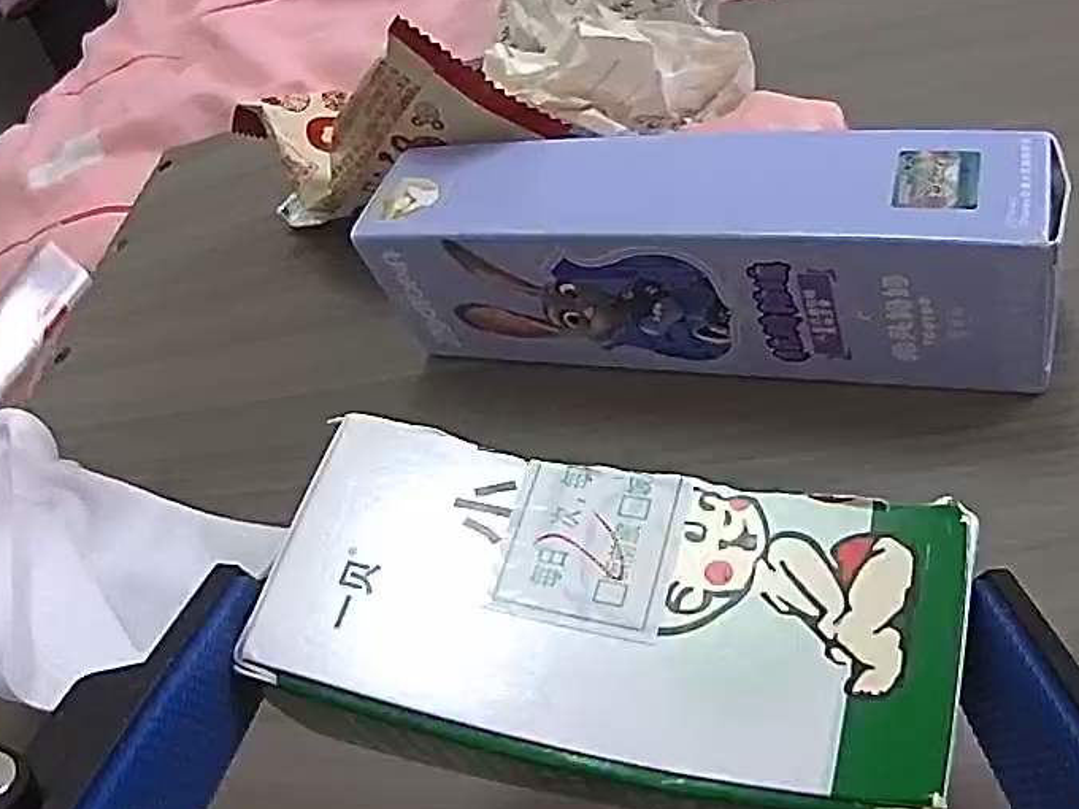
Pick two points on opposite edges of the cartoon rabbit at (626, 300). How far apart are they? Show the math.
Real size: about 5.2 cm
Edges: (494, 283), (730, 314)
Size in pixels = sqrt((730 - 494)^2 + (314 - 283)^2) = 238 px
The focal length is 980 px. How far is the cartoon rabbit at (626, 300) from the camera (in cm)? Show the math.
Distance from the camera = focal length * real size / size in pixels = 980 * 5.2 / 238 = 21.4 cm
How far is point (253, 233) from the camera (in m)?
0.315
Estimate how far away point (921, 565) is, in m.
0.100
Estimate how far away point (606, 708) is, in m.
0.094
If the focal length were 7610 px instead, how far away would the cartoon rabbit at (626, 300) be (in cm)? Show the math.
Distance from the camera = focal length * real size / size in pixels = 7610 * 5.2 / 238 = 166.3 cm
